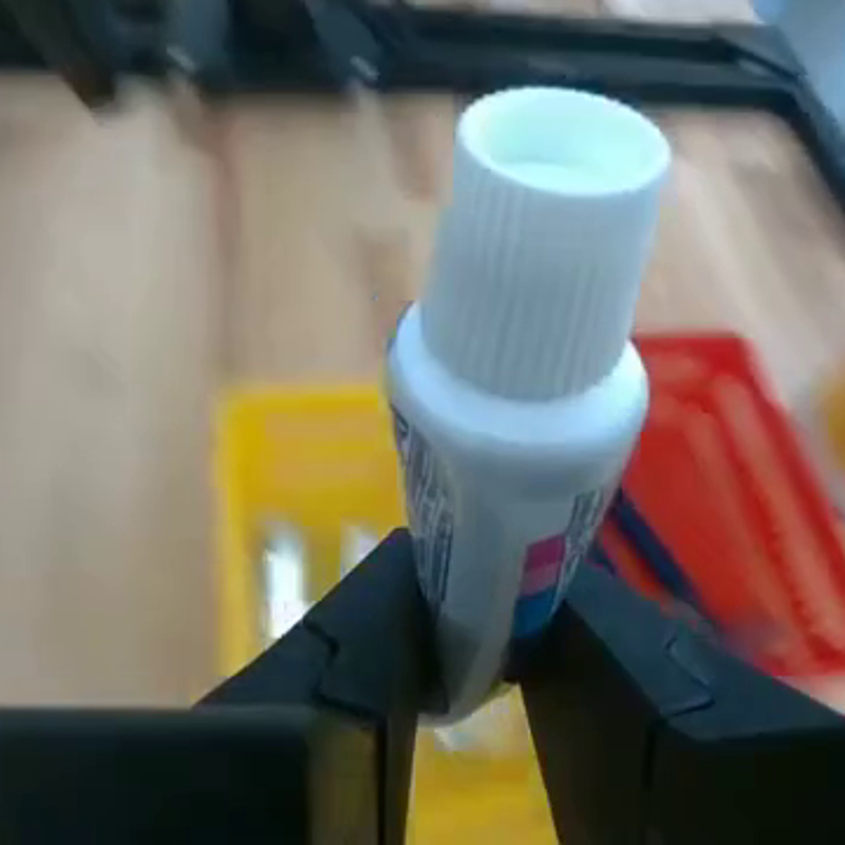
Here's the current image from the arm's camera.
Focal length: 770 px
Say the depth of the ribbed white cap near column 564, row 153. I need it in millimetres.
That's 54 mm.
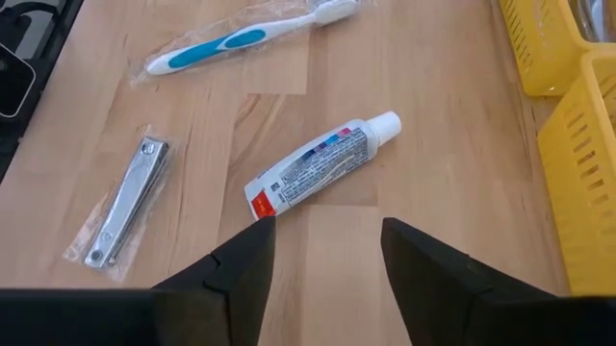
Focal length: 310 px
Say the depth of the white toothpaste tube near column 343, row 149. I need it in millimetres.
That's 173 mm.
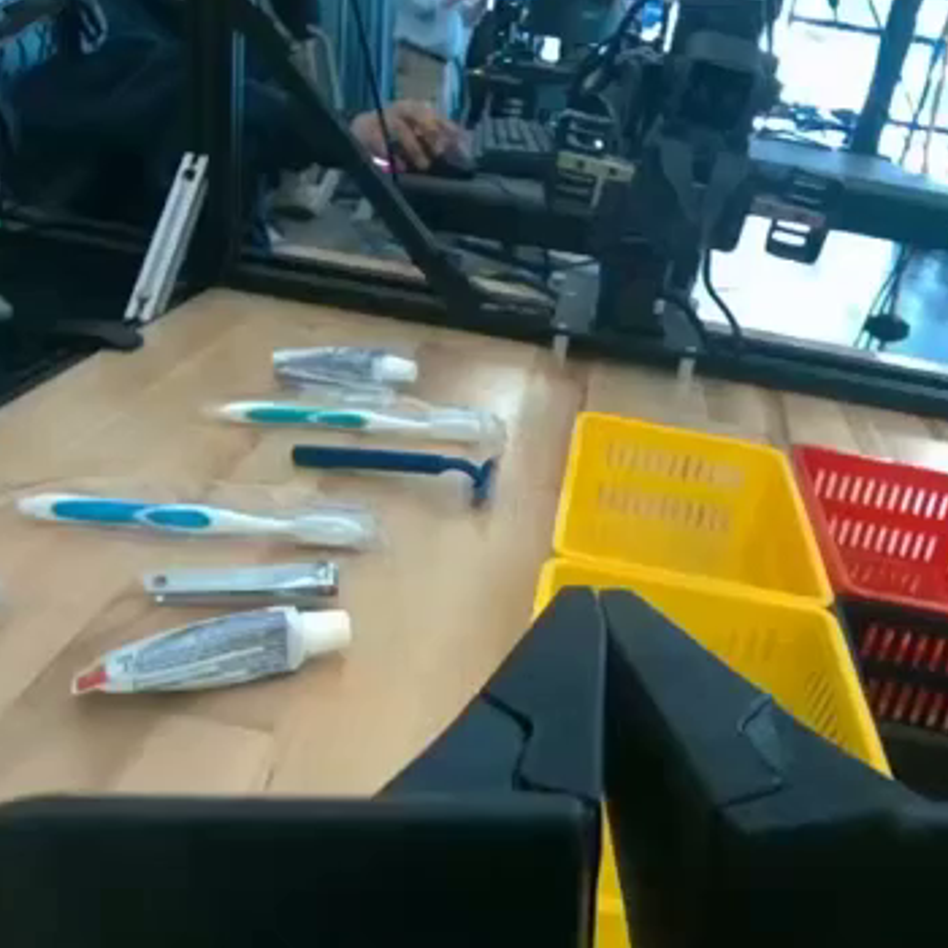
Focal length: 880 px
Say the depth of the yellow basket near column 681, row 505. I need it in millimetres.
That's 486 mm.
